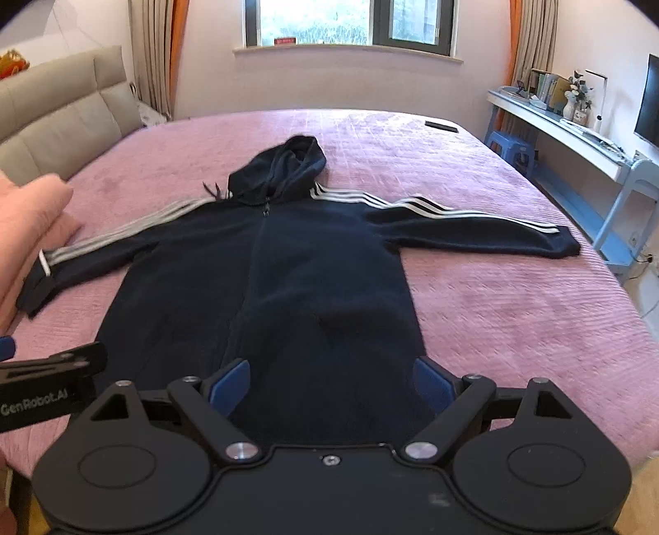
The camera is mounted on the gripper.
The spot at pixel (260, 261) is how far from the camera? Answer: The camera is 52.8 centimetres from the spot at pixel (260, 261).
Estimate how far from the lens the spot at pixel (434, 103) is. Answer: About 194.5 centimetres.
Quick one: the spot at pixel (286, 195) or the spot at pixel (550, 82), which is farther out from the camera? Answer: It's the spot at pixel (550, 82).
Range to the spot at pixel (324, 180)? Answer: Close to 77.6 centimetres.
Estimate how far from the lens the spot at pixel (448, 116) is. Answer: I'd say 200.4 centimetres.
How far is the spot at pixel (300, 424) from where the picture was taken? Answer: Roughly 33.0 centimetres from the viewpoint.
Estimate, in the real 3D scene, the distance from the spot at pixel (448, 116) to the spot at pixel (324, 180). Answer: Best guess: 185.8 centimetres.
